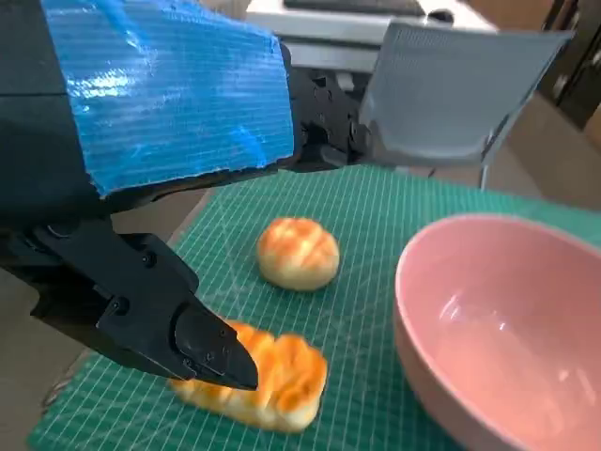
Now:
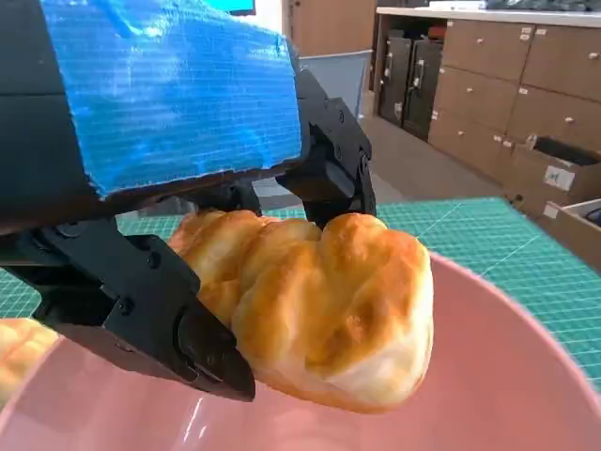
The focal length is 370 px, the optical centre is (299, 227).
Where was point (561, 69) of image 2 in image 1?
out of view
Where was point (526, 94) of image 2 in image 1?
out of view
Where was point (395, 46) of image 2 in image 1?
[589, 8]
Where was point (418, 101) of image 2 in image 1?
[591, 81]
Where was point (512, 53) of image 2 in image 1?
out of view
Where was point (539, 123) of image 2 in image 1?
out of view
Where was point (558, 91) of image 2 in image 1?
out of view
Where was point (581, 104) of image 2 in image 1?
out of view
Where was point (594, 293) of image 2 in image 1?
out of view
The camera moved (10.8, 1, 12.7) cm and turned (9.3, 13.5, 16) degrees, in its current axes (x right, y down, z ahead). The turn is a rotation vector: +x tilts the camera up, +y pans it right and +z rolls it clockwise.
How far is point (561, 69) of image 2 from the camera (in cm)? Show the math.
In image 1: out of view, so can't triangulate
Estimated depth ≈ 169.0 cm
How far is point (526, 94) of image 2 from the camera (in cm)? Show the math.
In image 1: out of view, so can't triangulate
Estimated depth ≈ 187.7 cm
